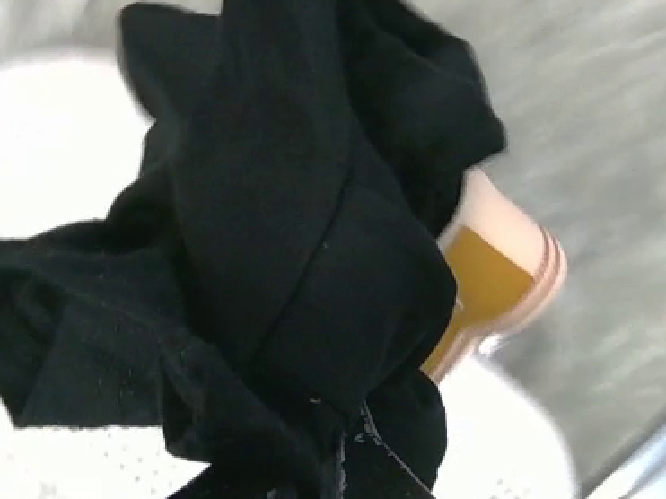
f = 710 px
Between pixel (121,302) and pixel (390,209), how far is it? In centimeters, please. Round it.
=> 5 centimeters
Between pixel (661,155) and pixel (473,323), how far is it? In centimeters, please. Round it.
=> 29 centimeters
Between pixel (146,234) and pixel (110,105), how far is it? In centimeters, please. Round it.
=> 24 centimeters
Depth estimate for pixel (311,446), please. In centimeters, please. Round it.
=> 10 centimeters
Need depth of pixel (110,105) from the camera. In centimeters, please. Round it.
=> 35 centimeters
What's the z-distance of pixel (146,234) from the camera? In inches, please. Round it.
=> 5 inches
